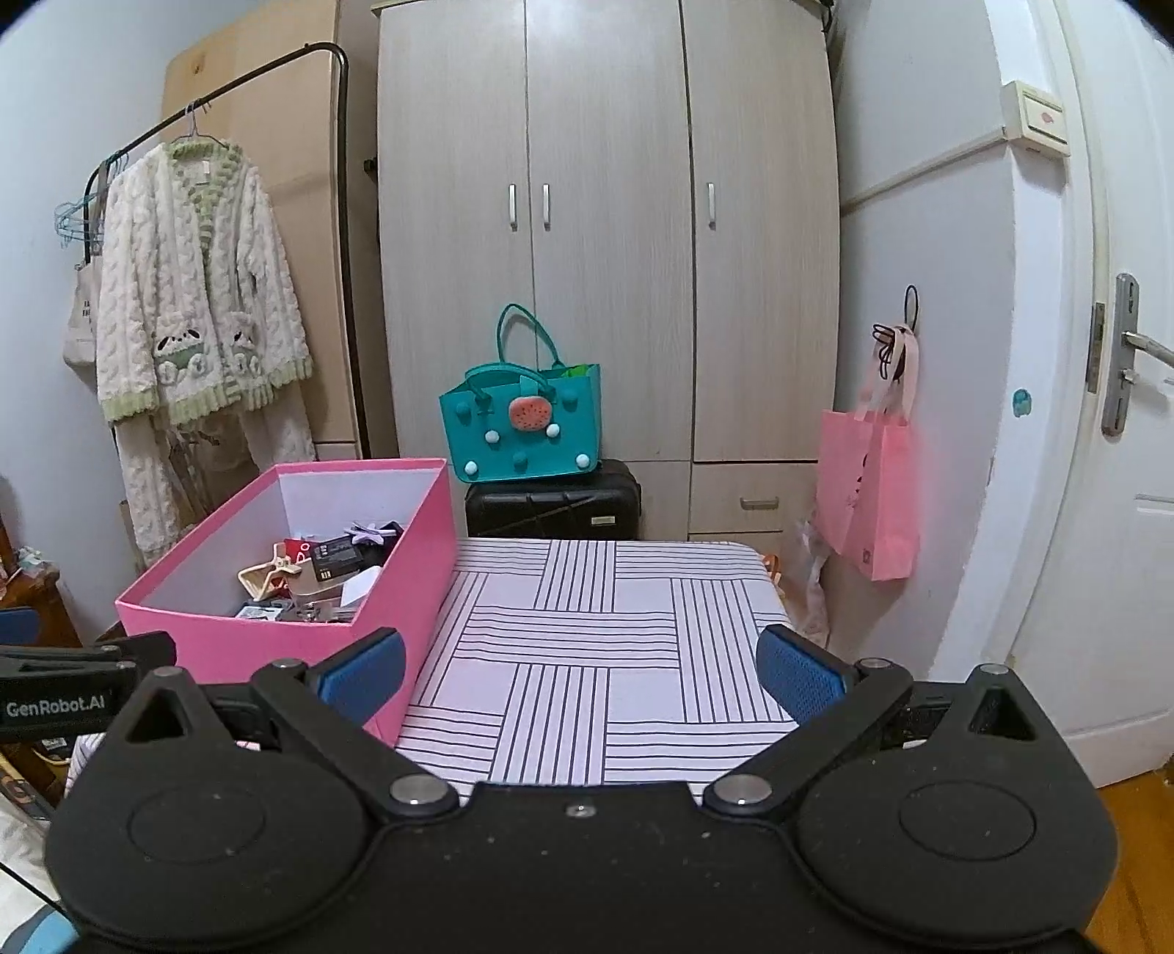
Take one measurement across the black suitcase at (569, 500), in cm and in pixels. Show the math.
True size ~ 36.3 cm
Endpoints: (464, 500), (641, 500)
Size in pixels = 641 - 464 = 177 px
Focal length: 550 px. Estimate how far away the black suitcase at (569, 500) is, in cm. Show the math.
Depth = focal length * true size / size in pixels = 550 * 36.3 / 177 = 112.8 cm
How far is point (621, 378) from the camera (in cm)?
122.1
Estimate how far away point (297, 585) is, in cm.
46.2
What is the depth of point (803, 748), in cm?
6.3
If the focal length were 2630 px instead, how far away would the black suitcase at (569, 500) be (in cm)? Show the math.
Depth = focal length * true size / size in pixels = 2630 * 36.3 / 177 = 539.4 cm
